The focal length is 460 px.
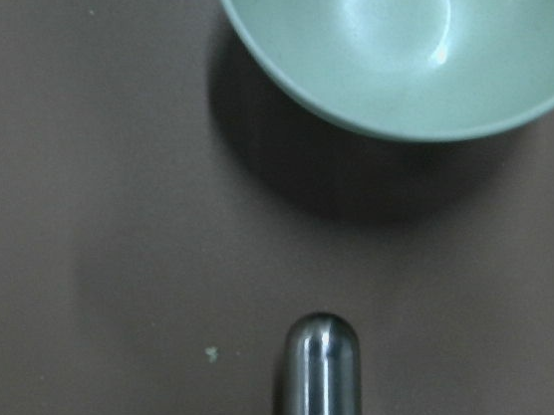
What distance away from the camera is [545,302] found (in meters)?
0.185

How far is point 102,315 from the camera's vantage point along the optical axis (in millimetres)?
180

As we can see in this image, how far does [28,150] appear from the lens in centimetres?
18.5

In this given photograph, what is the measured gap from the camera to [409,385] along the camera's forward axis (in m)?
0.181

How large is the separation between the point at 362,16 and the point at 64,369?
0.182 meters

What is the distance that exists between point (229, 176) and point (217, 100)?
0.032 meters

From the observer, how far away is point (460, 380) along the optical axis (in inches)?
7.15

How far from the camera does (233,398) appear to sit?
0.176 meters

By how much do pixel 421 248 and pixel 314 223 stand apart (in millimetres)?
45

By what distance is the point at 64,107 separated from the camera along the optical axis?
186mm

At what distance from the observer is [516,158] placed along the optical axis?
189 millimetres

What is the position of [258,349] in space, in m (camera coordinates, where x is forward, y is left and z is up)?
(0.178, 0.007, -0.055)

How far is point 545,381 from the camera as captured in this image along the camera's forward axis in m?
0.182

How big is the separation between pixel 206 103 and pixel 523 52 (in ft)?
0.392

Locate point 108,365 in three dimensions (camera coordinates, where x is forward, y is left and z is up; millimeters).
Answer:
(178, 65, -61)

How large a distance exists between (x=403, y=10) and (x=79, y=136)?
14.0 centimetres

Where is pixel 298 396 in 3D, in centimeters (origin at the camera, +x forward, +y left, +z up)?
(13.3, -0.6, -5.5)

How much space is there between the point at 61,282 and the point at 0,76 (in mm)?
87
